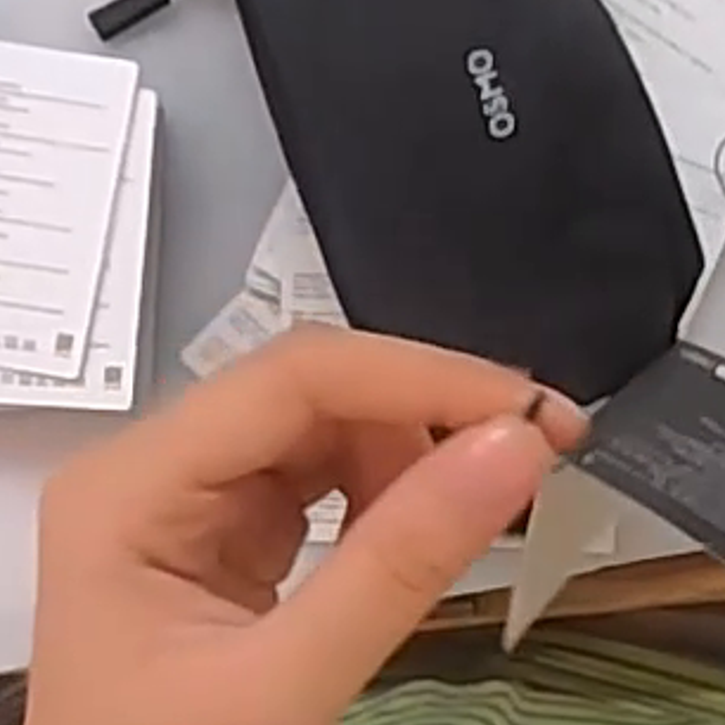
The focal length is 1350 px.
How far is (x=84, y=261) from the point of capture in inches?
15.23

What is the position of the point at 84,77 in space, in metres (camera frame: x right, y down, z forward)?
(-0.077, -0.080, 0.390)

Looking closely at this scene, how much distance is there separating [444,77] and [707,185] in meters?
0.09

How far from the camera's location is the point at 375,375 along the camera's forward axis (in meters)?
0.22

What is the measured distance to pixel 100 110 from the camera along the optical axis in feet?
1.27

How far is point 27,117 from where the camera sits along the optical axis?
0.39 meters

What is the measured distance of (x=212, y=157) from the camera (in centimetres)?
41.7

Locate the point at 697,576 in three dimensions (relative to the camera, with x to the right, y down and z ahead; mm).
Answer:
(105, 67, 416)

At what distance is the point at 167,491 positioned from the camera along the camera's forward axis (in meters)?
0.22

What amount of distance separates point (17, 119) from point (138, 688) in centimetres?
21.8

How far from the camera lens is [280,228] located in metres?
0.41

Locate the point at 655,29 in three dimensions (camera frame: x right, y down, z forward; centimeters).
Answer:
(9.0, -10.3, 41.0)

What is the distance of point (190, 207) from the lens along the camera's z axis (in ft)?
1.37

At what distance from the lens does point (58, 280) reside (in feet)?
1.27

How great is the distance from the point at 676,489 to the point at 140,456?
0.12 meters
